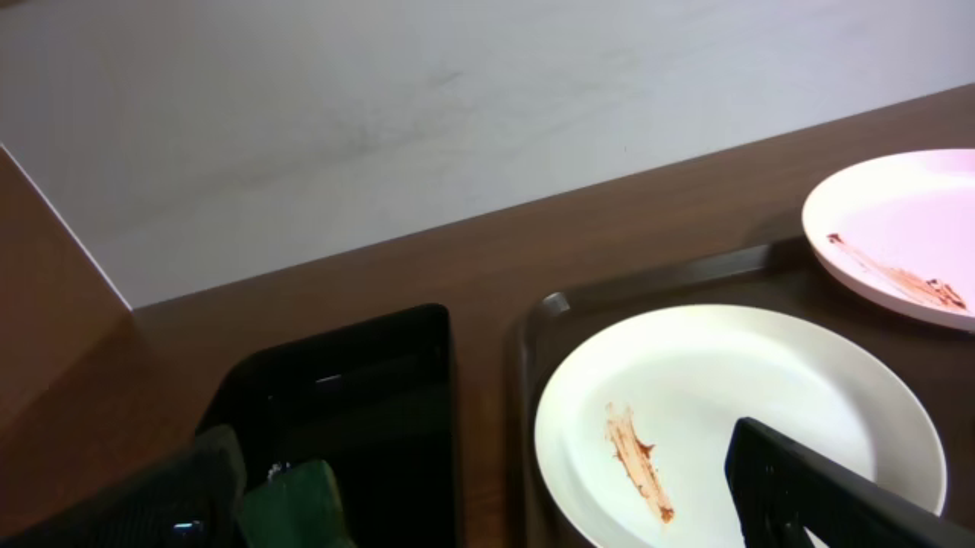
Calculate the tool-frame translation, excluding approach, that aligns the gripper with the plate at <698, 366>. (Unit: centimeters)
right 13.4 cm; down 11.8 cm
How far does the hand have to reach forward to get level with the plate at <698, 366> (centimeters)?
18.5 cm
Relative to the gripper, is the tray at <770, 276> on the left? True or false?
false
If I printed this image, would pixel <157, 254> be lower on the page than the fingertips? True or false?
false
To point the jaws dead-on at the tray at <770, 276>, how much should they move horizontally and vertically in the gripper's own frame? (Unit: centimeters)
right 21.4 cm; down 9.3 cm
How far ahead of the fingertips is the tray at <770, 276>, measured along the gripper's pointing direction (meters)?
0.265 m
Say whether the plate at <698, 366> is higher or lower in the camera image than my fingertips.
higher
